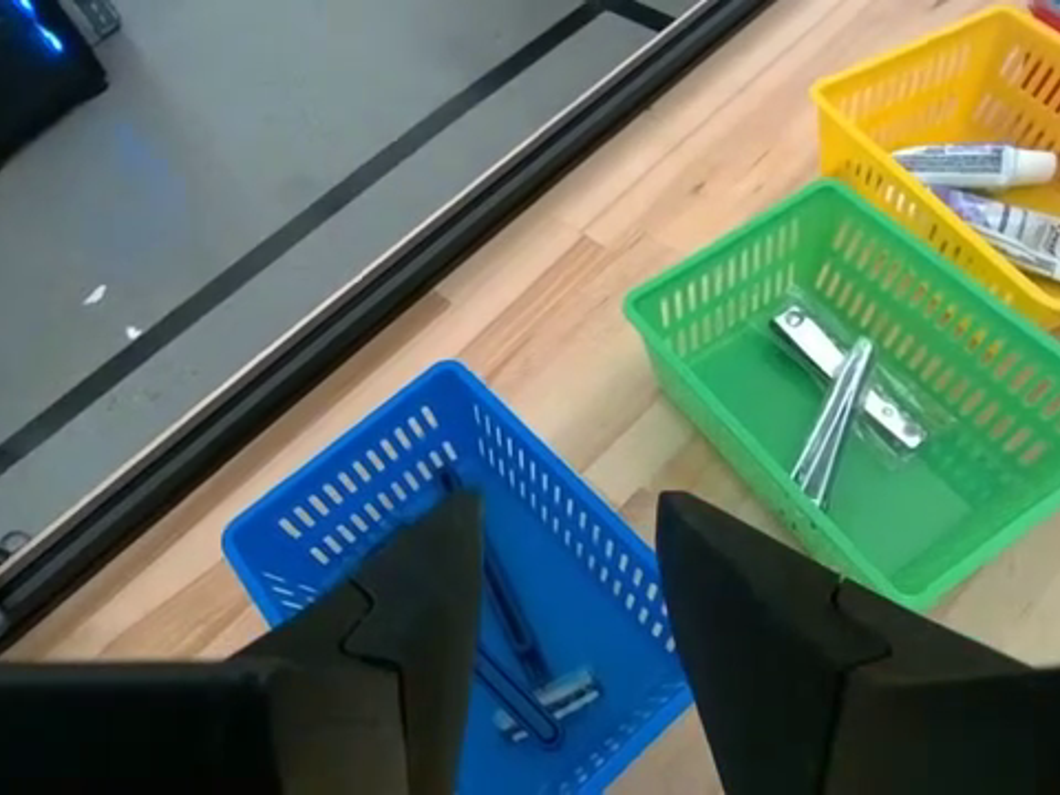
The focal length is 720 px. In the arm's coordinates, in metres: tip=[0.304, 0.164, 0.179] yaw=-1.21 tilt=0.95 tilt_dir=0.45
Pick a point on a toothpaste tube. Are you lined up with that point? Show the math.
Toothpaste tube: pixel (1056, 246)
Going straight down, the gripper lands at: (606, 735)
Gap right in the picture: about 0.221 m
Gap up in the picture: about 0.194 m
Picture right, in the arm's axes = (cos(yaw), sin(yaw)) = (cos(-1.21), sin(-1.21)) = (0.353, -0.936)
Picture up, in the arm's axes = (-sin(yaw), cos(yaw)) = (0.936, 0.353)
Move = gap right * picture right + gap up * picture up = 0.221 * (0.353, -0.936) + 0.194 * (0.936, 0.353) = (0.260, -0.138) m
New position = tip + move = (0.304, 0.164) + (0.260, -0.138) = (0.564, 0.026) m
Distance to move = sqrt(0.260^2 + (-0.138)^2) = 0.294 m
Lined up (within 0.02 m)? 0.294 >= 0.02, so no
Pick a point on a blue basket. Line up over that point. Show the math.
Blue basket: pixel (579, 564)
Going straight down, the gripper lands at: (606, 735)
Gap right in the picture: about -0.006 m
Gap up in the picture: about 0.064 m
Picture right, in the arm's axes = (cos(yaw), sin(yaw)) = (cos(-1.21), sin(-1.21)) = (0.353, -0.936)
Picture up, in the arm's axes = (-sin(yaw), cos(yaw)) = (0.936, 0.353)
Move = gap right * picture right + gap up * picture up = -0.006 * (0.353, -0.936) + 0.064 * (0.936, 0.353) = (0.058, 0.028) m
New position = tip + move = (0.304, 0.164) + (0.058, 0.028) = (0.362, 0.192) m
Distance to move = sqrt(0.058^2 + 0.028^2) = 0.064 m
Lined up before moving (within 0.02 m)? 0.064 >= 0.02, so no
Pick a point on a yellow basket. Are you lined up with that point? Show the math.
Yellow basket: pixel (997, 80)
Going straight down, the gripper lands at: (606, 735)
Gap right in the picture: about 0.219 m
Gap up in the picture: about 0.287 m
Picture right, in the arm's axes = (cos(yaw), sin(yaw)) = (cos(-1.21), sin(-1.21)) = (0.353, -0.936)
Picture up, in the arm's axes = (-sin(yaw), cos(yaw)) = (0.936, 0.353)
Move = gap right * picture right + gap up * picture up = 0.219 * (0.353, -0.936) + 0.287 * (0.936, 0.353) = (0.346, -0.104) m
New position = tip + move = (0.304, 0.164) + (0.346, -0.104) = (0.650, 0.060) m
Distance to move = sqrt(0.346^2 + (-0.104)^2) = 0.361 m
Lined up (within 0.02 m)? 0.361 >= 0.02, so no
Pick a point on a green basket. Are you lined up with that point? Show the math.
Green basket: pixel (1036, 422)
Going straight down, the gripper lands at: (606, 735)
Gap right in the picture: about 0.170 m
Gap up in the picture: about 0.097 m
Picture right, in the arm's axes = (cos(yaw), sin(yaw)) = (cos(-1.21), sin(-1.21)) = (0.353, -0.936)
Picture up, in the arm's axes = (-sin(yaw), cos(yaw)) = (0.936, 0.353)
Move = gap right * picture right + gap up * picture up = 0.170 * (0.353, -0.936) + 0.097 * (0.936, 0.353) = (0.151, -0.125) m
New position = tip + move = (0.304, 0.164) + (0.151, -0.125) = (0.455, 0.039) m
Distance to move = sqrt(0.151^2 + (-0.125)^2) = 0.196 m
Lined up (within 0.02 m)? 0.196 >= 0.02, so no
